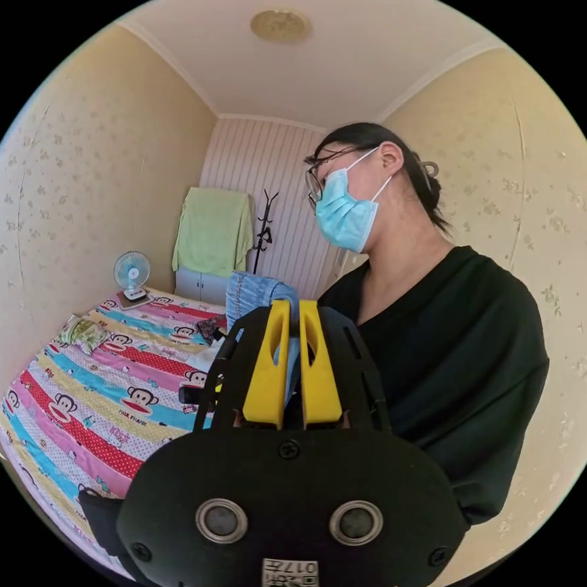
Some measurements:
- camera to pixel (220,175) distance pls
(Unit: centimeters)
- ~201 centimeters.
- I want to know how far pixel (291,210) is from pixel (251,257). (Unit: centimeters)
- ~77 centimeters.
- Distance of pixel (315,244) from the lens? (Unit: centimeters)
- ~235 centimeters.
